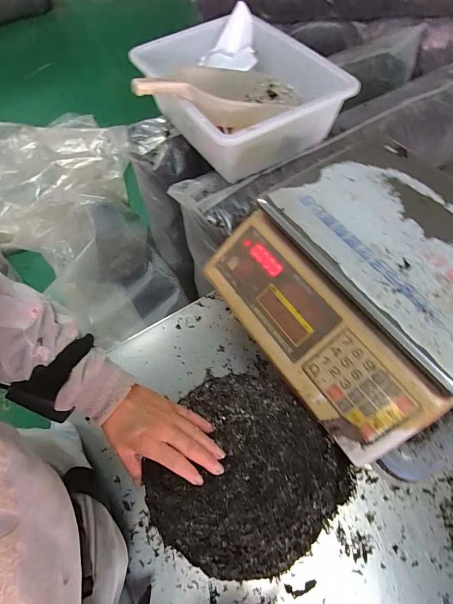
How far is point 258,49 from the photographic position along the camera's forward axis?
2.207 feet

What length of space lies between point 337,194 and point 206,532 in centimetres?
42.0

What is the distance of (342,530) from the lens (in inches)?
18.89

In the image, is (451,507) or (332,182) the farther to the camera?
(451,507)

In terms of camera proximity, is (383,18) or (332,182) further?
(383,18)

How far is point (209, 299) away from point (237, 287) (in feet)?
0.734

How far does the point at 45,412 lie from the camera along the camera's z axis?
0.365 metres

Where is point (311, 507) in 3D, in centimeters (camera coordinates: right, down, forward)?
(9.0, 22.0, 34.7)

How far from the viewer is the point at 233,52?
0.680 m

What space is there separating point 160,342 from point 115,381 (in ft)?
0.913

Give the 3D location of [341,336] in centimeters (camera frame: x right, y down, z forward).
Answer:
(13.4, 4.0, 38.0)

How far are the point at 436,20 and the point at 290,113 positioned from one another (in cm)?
91.0

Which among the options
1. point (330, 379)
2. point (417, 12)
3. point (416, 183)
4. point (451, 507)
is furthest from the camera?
point (417, 12)

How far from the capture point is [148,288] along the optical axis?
2.975ft

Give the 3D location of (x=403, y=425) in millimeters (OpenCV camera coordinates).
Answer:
(184, 128, 339)

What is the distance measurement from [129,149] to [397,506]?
776 millimetres

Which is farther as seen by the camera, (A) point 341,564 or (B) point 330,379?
(A) point 341,564

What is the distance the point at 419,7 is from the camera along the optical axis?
962 mm

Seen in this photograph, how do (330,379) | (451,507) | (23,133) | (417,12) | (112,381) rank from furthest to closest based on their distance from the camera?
(23,133) → (417,12) → (451,507) → (330,379) → (112,381)

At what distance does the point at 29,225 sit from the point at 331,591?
1.135 metres

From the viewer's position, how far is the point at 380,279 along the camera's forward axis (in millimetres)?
364

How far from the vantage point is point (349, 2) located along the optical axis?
926mm

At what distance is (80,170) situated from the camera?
1.691 m
